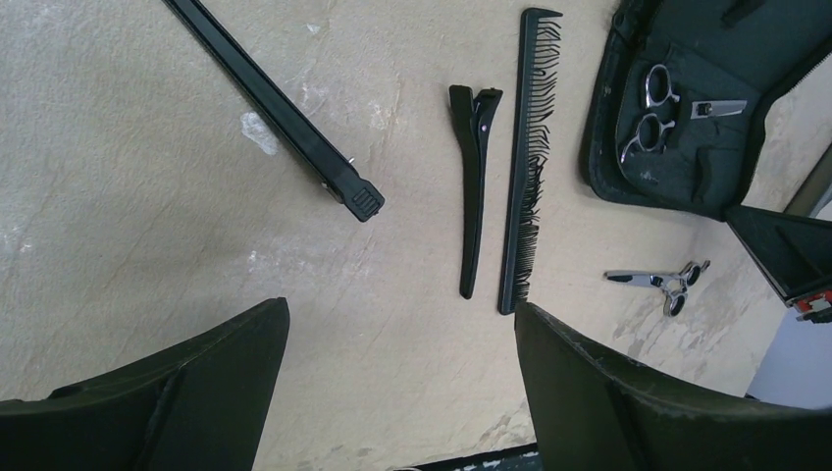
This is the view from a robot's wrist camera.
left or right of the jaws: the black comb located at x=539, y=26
right
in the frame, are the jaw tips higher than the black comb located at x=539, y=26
no
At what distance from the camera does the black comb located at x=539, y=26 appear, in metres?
0.21 metres
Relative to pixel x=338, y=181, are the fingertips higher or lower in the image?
lower
